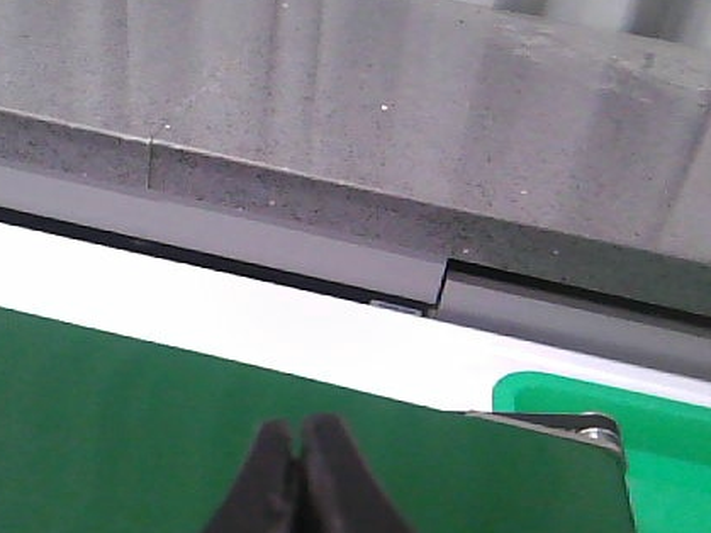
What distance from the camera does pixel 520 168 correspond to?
0.61 m

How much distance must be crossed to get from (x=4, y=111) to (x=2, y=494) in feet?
1.02

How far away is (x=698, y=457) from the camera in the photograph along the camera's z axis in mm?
501

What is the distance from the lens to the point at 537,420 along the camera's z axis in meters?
0.42

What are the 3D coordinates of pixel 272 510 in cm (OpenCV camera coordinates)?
(-0.9, 2.5, 8.7)

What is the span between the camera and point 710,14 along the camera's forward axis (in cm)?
95.0

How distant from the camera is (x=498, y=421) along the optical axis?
15.98 inches

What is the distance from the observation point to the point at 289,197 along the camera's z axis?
0.55 metres

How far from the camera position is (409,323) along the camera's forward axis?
22.53 inches

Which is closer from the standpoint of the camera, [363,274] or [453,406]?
[453,406]

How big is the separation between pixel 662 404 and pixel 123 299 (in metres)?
0.34

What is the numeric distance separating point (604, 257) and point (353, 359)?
0.567 feet

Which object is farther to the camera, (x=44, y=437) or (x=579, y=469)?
(x=579, y=469)

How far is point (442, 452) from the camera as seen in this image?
0.38 meters

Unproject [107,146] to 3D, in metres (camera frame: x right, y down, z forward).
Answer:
(-0.166, -0.080, 0.549)

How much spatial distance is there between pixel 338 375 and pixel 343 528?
0.43 meters

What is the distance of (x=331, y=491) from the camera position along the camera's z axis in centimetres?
9.1

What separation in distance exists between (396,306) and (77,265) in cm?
22.4

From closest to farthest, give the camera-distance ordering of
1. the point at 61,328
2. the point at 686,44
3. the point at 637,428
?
the point at 61,328, the point at 637,428, the point at 686,44

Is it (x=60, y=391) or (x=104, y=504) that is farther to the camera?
(x=60, y=391)

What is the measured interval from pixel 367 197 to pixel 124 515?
0.28 meters

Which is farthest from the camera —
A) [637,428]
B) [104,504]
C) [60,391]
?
[637,428]

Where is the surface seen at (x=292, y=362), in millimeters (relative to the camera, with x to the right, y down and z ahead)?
(-39, 60, 519)
